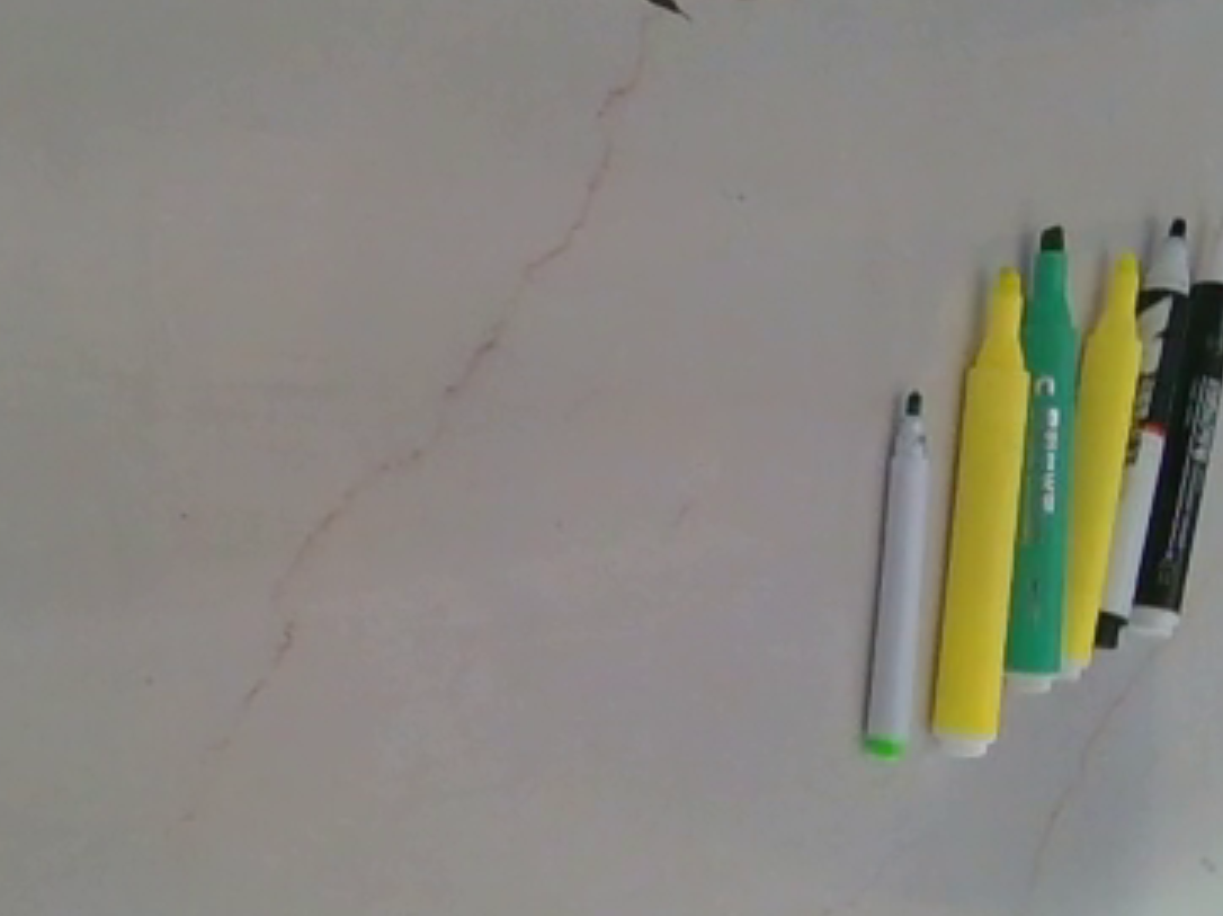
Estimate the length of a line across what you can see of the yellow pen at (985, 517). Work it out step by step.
True size ~ 12.4 cm
Endpoints: (962, 755), (1009, 271)
Size in the image = sqrt((1009 - 962)**2 + (755 - 271)**2) = 486 px
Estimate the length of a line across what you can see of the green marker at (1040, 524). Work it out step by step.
True size ~ 12.2 cm
Endpoints: (1033, 688), (1054, 229)
Size in the image = sqrt((1054 - 1033)**2 + (688 - 229)**2) = 459 px
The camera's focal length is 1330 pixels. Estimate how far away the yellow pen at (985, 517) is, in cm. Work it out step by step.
Distance = focal length * true size / size in the image = 1330 * 12.4 / 486 = 33.9 cm
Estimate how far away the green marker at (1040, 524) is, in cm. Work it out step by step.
Distance = focal length * true size / size in the image = 1330 * 12.2 / 459 = 35.4 cm
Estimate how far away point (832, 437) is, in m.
0.30
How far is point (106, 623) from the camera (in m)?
0.19
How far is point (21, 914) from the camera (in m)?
0.19
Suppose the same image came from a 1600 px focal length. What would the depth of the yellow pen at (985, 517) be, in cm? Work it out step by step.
Distance = focal length * true size / size in the image = 1600 * 12.4 / 486 = 40.8 cm
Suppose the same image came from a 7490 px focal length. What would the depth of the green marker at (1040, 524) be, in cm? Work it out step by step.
Distance = focal length * true size / size in the image = 7490 * 12.2 / 459 = 199.1 cm
